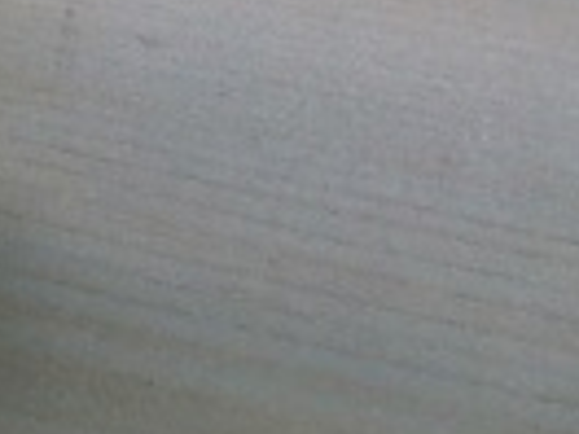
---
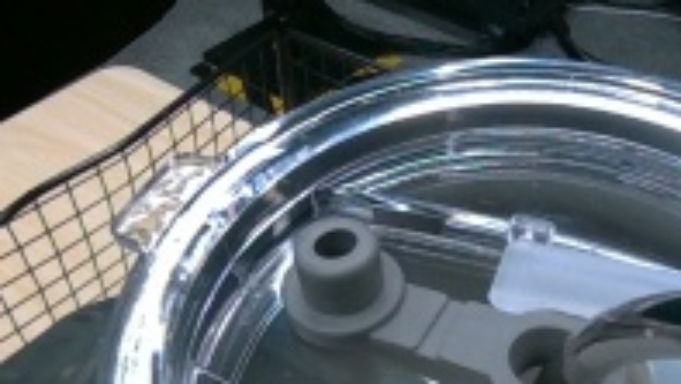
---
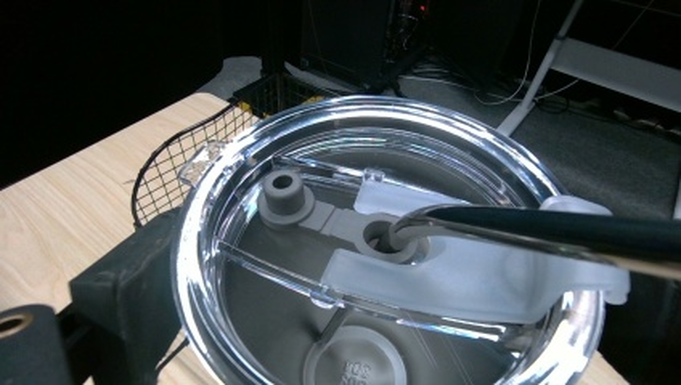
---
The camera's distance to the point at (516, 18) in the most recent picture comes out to 141 centimeters.
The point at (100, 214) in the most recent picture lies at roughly 43 centimeters from the camera.
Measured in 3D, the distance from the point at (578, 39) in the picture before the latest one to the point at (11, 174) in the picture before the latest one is 150 centimeters.
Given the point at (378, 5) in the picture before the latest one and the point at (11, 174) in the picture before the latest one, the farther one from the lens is the point at (378, 5) in the picture before the latest one.
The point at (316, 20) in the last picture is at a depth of 158 centimeters.
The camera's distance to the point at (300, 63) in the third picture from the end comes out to 11 centimeters.
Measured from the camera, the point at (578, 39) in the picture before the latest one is 178 centimeters away.
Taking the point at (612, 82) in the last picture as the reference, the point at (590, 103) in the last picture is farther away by 37 centimeters.
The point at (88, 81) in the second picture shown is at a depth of 63 centimeters.
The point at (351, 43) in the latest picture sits 160 centimeters from the camera.
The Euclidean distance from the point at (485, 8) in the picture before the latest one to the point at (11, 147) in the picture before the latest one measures 130 centimeters.
